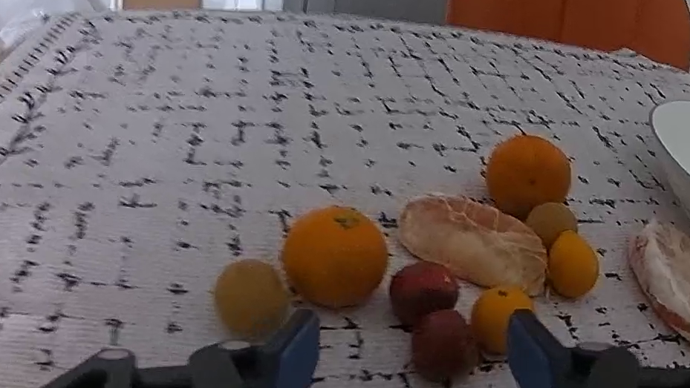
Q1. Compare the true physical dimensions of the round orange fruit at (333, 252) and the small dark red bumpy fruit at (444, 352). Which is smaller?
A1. the small dark red bumpy fruit

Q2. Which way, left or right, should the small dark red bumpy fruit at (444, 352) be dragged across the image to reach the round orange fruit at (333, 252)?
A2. left

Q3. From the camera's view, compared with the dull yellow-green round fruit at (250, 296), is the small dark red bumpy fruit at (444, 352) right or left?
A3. right

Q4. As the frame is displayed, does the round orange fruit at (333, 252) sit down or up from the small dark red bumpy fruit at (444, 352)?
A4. up

